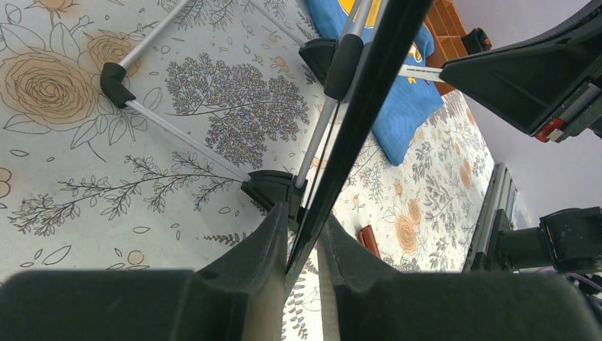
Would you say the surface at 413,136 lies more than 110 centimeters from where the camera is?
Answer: No
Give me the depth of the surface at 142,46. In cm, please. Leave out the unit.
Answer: 20.3
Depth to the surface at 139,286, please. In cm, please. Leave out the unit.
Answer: 3.3
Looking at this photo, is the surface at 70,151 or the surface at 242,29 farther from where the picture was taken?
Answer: surface at 242,29
